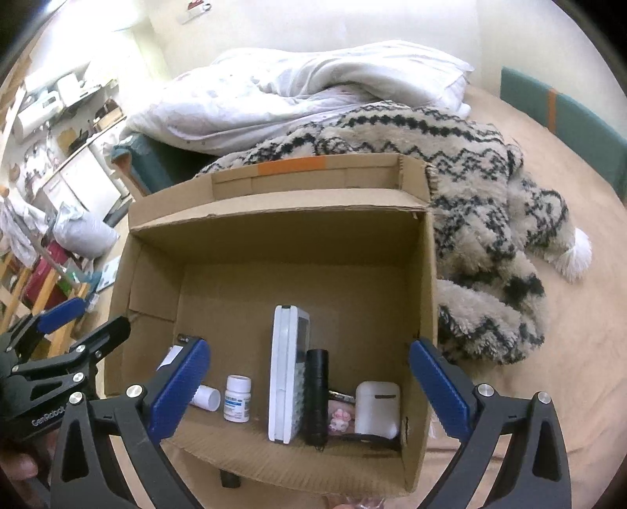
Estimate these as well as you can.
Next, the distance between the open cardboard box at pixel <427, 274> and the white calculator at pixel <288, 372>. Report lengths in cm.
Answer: Close to 13.0 centimetres.
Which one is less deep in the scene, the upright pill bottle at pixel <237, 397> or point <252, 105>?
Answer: The nearer one is the upright pill bottle at pixel <237, 397>.
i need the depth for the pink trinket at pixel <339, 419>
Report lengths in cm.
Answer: About 18.3 centimetres from the camera.
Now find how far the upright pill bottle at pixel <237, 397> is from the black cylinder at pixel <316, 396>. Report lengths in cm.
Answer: Approximately 8.1 centimetres.
